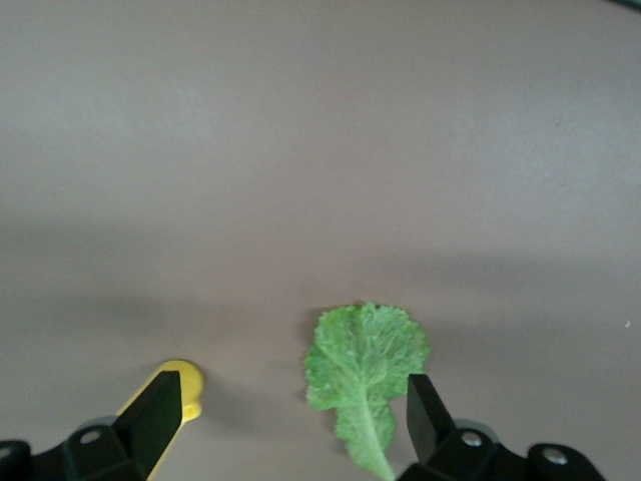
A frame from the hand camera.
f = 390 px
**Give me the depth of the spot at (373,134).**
It's 346mm away.

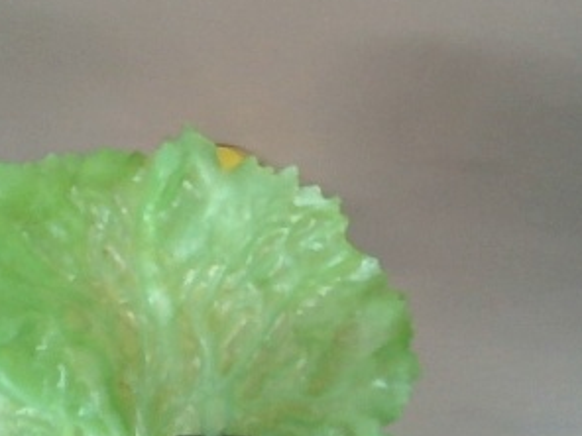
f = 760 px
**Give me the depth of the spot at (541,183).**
It's 430mm away.

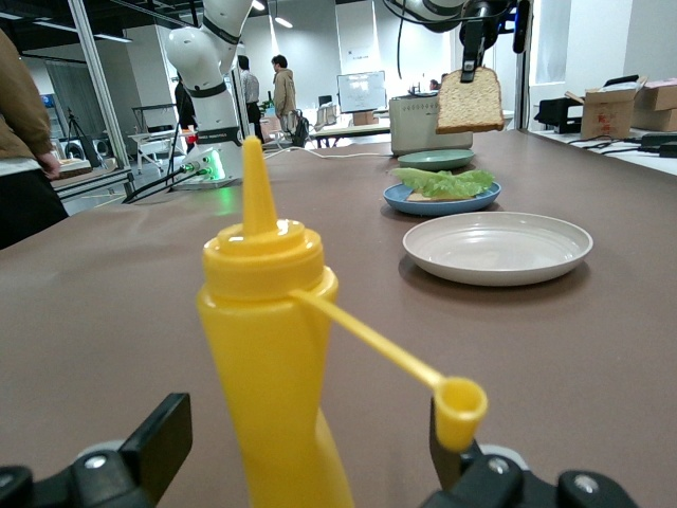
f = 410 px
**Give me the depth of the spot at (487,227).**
It's 534mm away.

